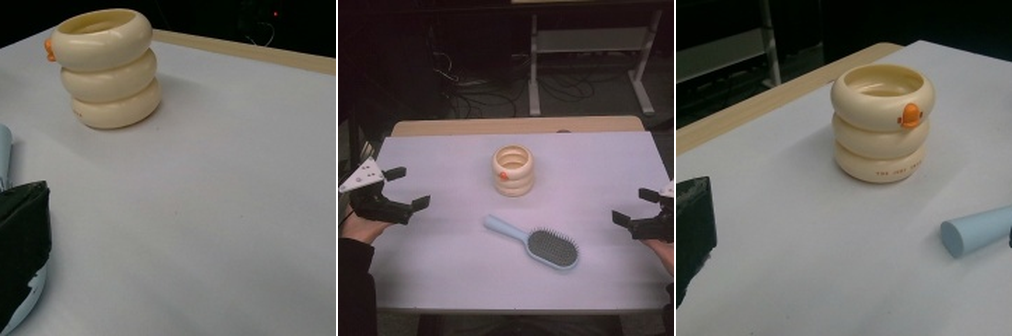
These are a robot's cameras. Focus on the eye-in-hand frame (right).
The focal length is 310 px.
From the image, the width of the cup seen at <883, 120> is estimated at ninety-five millimetres.
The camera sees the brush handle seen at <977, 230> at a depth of two hundred fifty millimetres.
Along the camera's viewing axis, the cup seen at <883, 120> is two hundred seventy-two millimetres out.
